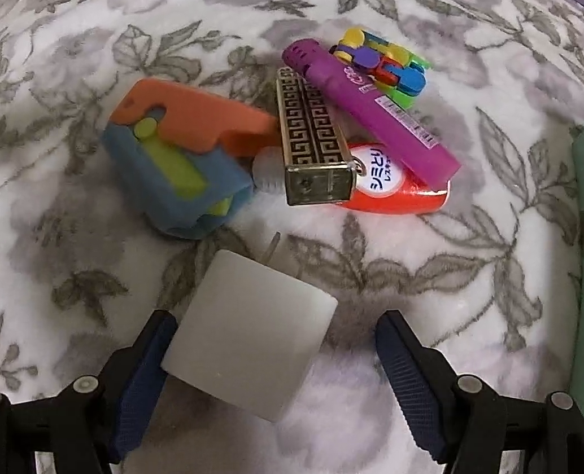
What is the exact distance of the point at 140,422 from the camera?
77 mm

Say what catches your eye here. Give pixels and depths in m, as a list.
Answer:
- blue-and-orange folding toy (184,160): 0.121 m
- white block (252,335): 0.092 m
- floral blanket (48,92): 0.154 m
- gold patterned lighter (312,142): 0.102 m
- purple lighter (371,115): 0.112 m
- orange-red bottle (394,187): 0.120 m

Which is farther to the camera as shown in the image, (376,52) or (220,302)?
(376,52)

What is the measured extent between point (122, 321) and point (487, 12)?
0.981 ft

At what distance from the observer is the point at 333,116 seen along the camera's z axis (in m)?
0.112

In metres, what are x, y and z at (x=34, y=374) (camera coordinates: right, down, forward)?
(-0.105, 0.058, 0.106)

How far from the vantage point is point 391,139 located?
0.110 meters

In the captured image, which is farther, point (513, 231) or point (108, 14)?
point (108, 14)

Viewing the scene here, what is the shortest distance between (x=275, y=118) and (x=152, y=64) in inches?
3.62

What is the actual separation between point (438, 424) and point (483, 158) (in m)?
0.127

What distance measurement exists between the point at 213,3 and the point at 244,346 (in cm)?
20.2

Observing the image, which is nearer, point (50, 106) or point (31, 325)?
point (31, 325)

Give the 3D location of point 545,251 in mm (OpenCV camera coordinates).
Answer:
(119, 8, 131)

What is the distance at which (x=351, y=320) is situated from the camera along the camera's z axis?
12.0cm

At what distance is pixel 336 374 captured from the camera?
0.373ft

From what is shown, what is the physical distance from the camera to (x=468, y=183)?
141 millimetres

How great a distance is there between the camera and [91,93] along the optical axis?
15.3 cm

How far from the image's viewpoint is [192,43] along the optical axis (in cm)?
16.4
